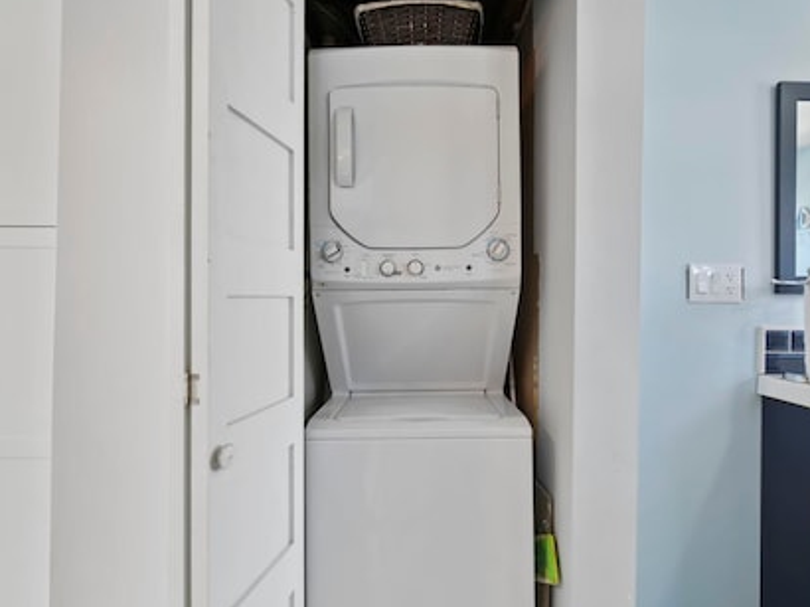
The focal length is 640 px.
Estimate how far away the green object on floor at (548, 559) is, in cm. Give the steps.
Opposite edges: (547, 532), (548, 585)
Real size: about 15.3 cm
Size in the image = sqrt((548 - 547)^2 + (585 - 532)^2) = 53 px
Depth = focal length * real size / size in the image = 640 * 15.3 / 53 = 184.8 cm
